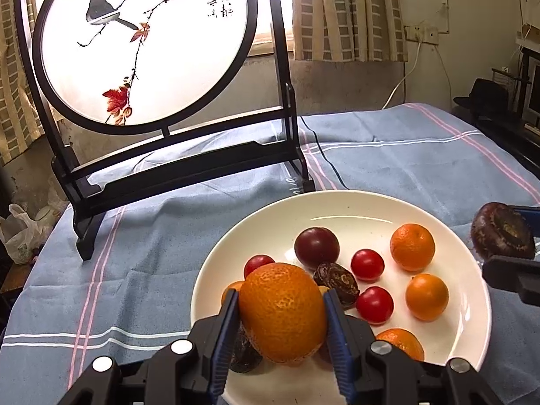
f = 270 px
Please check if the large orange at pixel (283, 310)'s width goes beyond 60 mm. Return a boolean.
False
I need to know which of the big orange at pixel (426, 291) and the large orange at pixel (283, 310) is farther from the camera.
That would be the big orange.
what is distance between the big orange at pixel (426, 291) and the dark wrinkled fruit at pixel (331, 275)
Around 79 mm, point to point.
